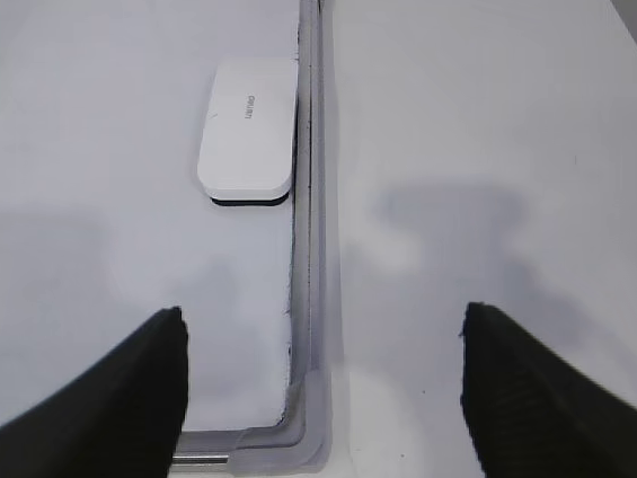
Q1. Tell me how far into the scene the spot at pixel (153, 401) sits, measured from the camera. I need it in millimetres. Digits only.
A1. 99

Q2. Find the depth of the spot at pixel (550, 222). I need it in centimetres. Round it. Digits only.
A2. 37

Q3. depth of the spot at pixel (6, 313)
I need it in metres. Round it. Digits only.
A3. 0.33

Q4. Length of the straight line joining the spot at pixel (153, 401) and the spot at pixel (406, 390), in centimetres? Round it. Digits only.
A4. 23

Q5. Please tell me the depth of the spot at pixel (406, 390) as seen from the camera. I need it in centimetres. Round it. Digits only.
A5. 31

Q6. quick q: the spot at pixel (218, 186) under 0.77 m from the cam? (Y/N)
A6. Y

